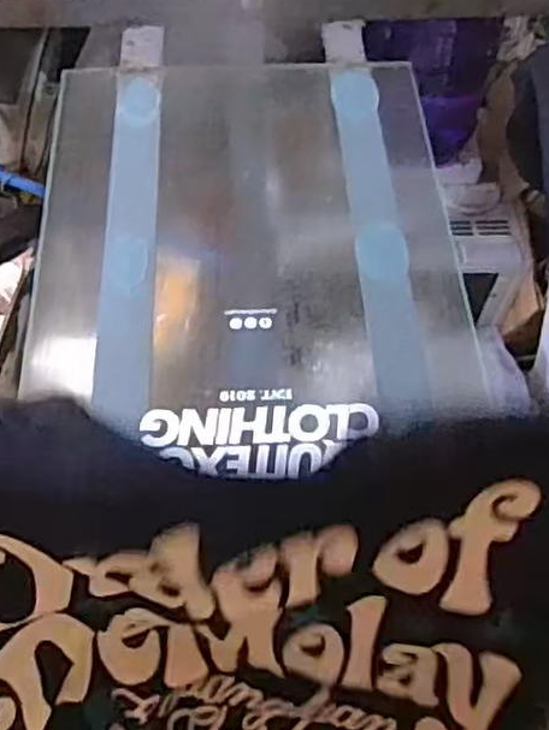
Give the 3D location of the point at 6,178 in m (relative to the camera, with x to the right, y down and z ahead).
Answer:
(-0.467, -0.327, 1.342)

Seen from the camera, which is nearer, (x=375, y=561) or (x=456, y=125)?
(x=375, y=561)

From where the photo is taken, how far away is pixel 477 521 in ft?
1.459

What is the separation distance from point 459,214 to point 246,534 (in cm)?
104.8

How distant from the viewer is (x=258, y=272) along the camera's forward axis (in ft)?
3.814

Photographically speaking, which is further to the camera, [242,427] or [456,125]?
[456,125]

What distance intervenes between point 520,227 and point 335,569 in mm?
1015

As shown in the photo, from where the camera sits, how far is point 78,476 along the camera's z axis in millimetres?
382

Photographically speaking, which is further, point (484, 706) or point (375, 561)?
point (484, 706)

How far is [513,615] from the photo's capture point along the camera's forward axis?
1.815 feet

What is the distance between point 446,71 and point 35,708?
105.9 centimetres

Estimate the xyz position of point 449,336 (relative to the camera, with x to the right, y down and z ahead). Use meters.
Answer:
(0.160, -0.029, 0.733)

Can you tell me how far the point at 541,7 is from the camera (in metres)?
0.966

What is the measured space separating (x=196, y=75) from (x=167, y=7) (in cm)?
9.5

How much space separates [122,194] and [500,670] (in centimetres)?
54.3

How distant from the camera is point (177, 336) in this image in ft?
3.880

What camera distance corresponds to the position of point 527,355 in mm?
1384

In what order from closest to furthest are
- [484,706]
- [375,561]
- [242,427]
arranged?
[375,561] < [484,706] < [242,427]

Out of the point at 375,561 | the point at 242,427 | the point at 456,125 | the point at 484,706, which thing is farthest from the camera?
the point at 456,125

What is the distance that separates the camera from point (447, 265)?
77.6cm

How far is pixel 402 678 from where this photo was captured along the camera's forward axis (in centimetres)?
54.1

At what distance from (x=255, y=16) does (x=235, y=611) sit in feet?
2.356

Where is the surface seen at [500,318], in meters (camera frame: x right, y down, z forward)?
(0.390, -0.086, 1.382)
